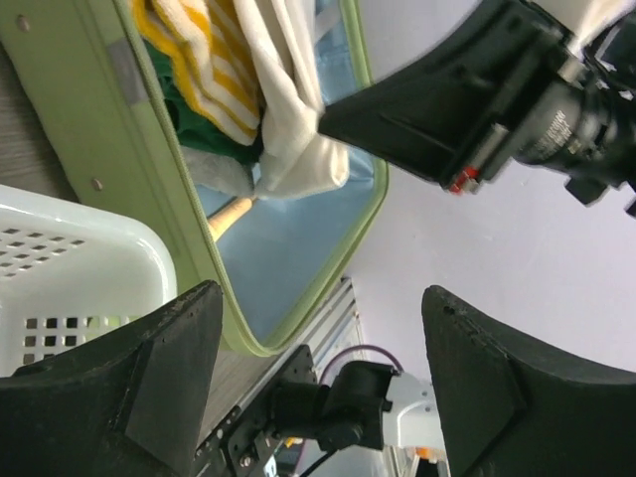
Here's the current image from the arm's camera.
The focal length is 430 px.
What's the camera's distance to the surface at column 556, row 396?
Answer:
6.1 centimeters, roughly.
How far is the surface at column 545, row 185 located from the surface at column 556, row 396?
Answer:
Somewhere around 62.5 centimeters.
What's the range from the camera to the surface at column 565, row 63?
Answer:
It's roughly 19.9 centimeters from the lens.
